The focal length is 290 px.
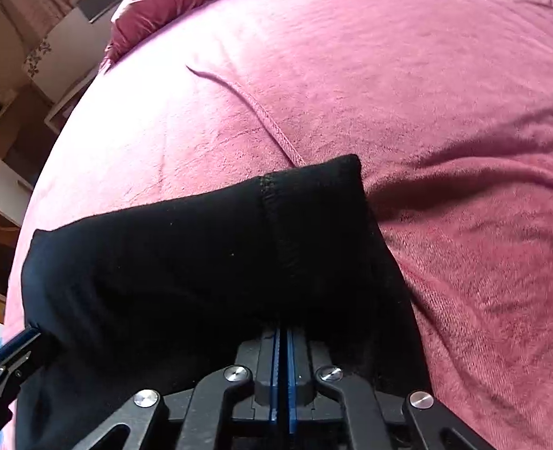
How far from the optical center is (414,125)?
173 millimetres

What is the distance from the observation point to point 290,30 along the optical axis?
12.59 inches

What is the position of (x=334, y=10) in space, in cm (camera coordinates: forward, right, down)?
(32.3, 7.7, -30.3)

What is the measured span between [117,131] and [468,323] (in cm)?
43.9

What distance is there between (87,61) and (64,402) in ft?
6.022

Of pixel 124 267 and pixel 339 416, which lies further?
pixel 124 267

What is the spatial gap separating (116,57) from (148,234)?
3.282ft

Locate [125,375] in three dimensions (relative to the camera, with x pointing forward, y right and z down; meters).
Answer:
(0.124, -0.081, 0.078)

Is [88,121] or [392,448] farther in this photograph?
[88,121]

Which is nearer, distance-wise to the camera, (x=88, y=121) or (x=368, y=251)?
(x=368, y=251)

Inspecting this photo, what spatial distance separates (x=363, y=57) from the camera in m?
0.232

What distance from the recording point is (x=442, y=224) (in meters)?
0.142

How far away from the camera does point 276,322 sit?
4.40 inches

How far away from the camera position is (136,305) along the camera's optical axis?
12.0 centimetres

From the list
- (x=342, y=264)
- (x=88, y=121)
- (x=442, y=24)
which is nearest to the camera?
(x=342, y=264)

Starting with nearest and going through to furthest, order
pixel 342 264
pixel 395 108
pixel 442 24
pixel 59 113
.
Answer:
pixel 342 264, pixel 395 108, pixel 442 24, pixel 59 113

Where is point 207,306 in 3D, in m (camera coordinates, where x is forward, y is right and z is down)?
(0.115, -0.029, 0.033)

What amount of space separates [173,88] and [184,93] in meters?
0.048

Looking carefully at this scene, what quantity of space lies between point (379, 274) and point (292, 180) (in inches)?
2.05

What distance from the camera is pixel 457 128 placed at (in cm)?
16.0

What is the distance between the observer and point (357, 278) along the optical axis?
0.108 meters

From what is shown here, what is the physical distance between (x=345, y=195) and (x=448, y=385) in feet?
0.322

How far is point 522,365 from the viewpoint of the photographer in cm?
8.9
